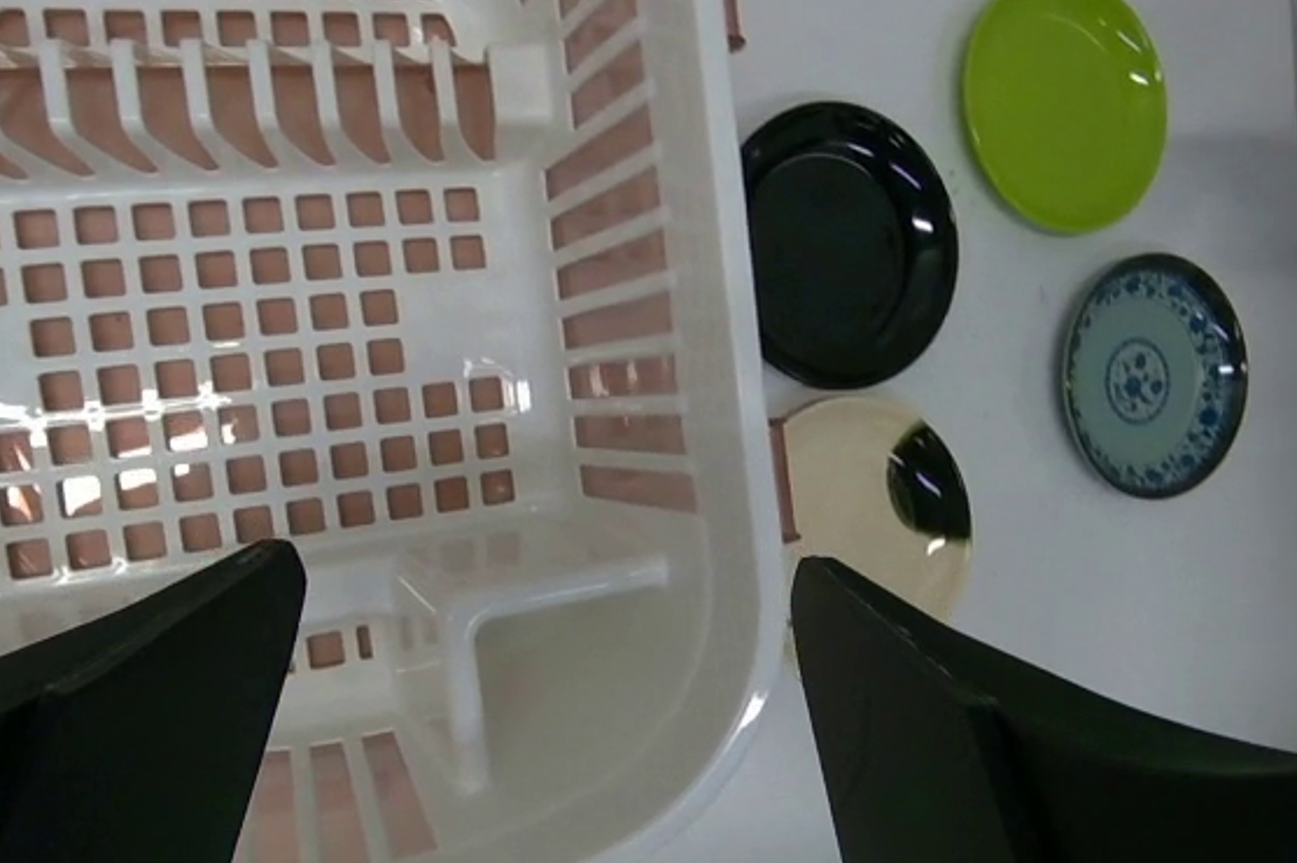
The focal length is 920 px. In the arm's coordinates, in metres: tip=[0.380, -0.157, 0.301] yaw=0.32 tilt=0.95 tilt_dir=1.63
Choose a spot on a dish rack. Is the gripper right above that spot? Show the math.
Dish rack: pixel (243, 234)
Going straight down, the gripper lands at: (359, 509)
Gap right in the picture ≈ -0.050 m
Gap up in the picture ≈ 0.118 m
Picture right, in the arm's axes = (cos(yaw), sin(yaw)) = (cos(0.32), sin(0.32)) = (0.949, 0.315)
Picture up, in the arm's axes = (-sin(yaw), cos(yaw)) = (-0.315, 0.949)
Move = gap right × picture right + gap up × picture up = -0.050 × (0.949, 0.315) + 0.118 × (-0.315, 0.949) = (-0.085, 0.096) m
Target = tip + move = (0.380, -0.157) + (-0.085, 0.096) = (0.295, -0.061) m
Distance to move = √((-0.085)² + 0.096²) = 0.128 m
Lined up (within 0.02 m)? 0.128 ≥ 0.02, so no
